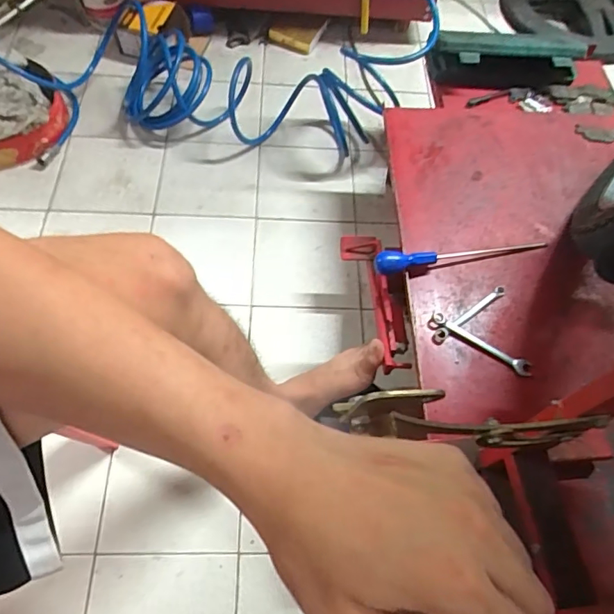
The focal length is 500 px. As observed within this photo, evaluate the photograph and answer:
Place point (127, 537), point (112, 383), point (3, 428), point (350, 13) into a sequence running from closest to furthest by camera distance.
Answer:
1. point (112, 383)
2. point (3, 428)
3. point (127, 537)
4. point (350, 13)

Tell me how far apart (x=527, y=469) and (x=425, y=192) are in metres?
0.459

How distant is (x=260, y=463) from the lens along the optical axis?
218 millimetres

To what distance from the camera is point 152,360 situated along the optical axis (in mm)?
235

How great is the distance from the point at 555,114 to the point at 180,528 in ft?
3.002

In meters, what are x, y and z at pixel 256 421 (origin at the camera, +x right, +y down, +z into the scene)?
(-0.023, 0.053, 0.230)

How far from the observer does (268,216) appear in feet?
3.219

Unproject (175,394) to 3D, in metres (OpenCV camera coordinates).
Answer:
(-0.059, 0.039, 0.226)

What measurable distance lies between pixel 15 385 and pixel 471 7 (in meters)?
1.363

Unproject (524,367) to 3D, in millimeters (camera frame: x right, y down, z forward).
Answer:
(287, 80, 660)

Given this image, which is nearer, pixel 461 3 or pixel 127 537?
pixel 127 537

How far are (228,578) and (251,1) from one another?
1153mm

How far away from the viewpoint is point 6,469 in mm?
316

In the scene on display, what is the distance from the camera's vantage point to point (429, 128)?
847mm

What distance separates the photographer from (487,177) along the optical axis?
802 millimetres

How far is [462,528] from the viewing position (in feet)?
0.637

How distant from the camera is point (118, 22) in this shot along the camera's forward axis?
109.4cm

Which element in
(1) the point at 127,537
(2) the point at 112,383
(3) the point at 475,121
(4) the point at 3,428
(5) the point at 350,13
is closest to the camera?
(2) the point at 112,383

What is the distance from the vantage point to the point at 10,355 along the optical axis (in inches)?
8.94

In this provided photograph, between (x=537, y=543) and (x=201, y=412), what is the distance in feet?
1.314

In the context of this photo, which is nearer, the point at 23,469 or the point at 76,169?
the point at 23,469

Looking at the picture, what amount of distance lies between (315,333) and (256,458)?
0.658 meters

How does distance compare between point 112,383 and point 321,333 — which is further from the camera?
point 321,333
